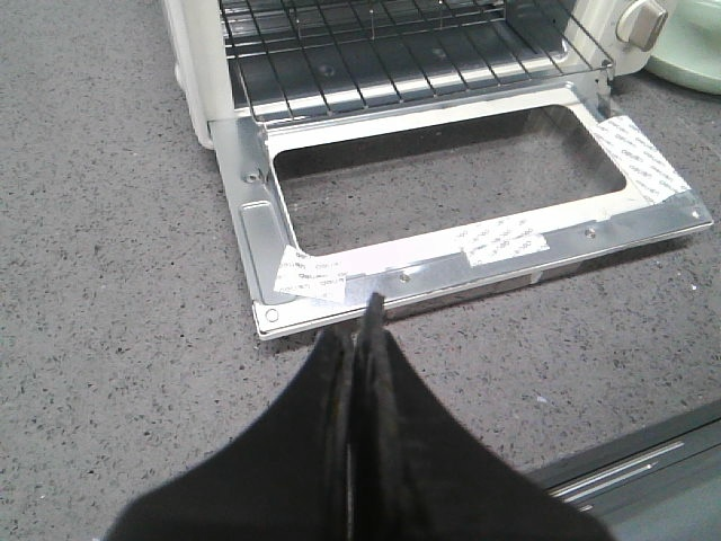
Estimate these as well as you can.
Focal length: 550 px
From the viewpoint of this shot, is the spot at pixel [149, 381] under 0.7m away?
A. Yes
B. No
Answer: A. Yes
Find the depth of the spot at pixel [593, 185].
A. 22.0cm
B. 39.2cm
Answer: B. 39.2cm
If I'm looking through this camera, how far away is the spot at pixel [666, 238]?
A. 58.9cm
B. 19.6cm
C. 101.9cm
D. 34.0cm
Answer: D. 34.0cm
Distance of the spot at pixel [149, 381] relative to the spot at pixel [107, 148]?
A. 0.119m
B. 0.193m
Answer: B. 0.193m
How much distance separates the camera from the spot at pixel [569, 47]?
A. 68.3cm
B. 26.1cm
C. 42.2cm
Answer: C. 42.2cm
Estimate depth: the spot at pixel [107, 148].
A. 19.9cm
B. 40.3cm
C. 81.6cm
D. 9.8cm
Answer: B. 40.3cm
